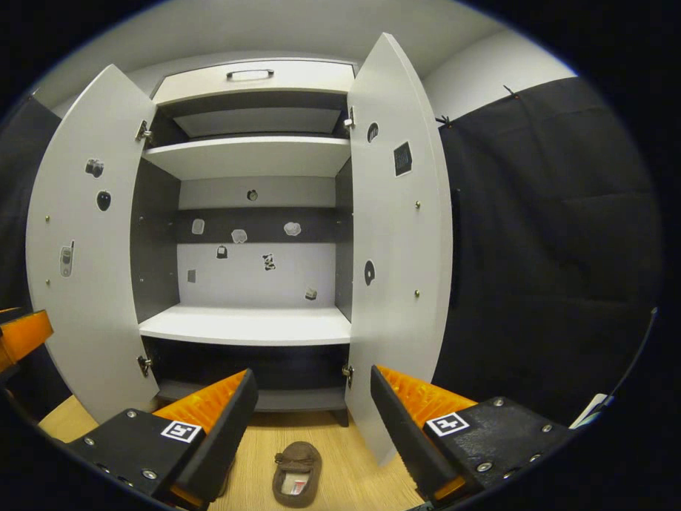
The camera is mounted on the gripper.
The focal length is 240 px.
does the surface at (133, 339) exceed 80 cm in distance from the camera No
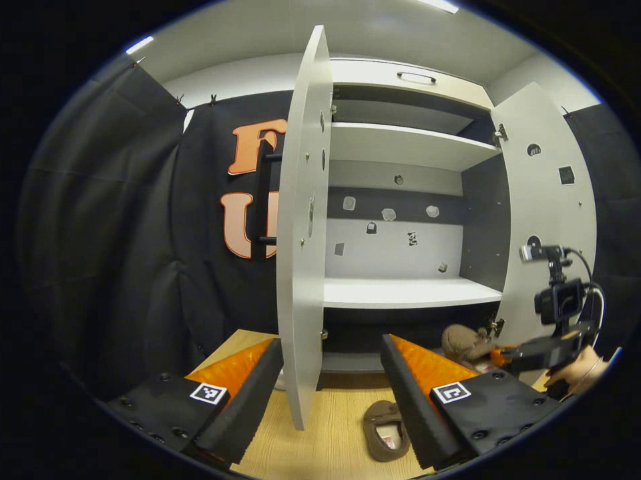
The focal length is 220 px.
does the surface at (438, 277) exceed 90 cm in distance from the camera No
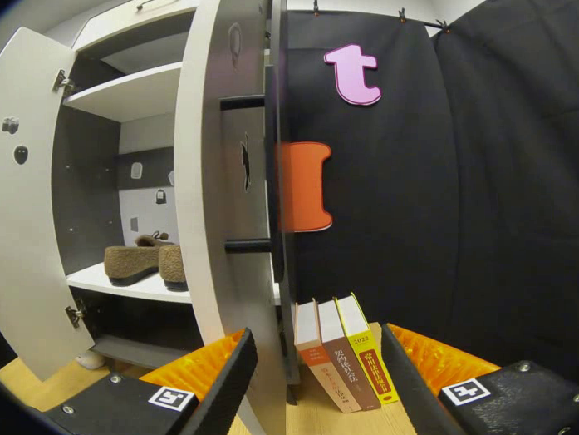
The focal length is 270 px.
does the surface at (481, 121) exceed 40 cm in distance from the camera Yes
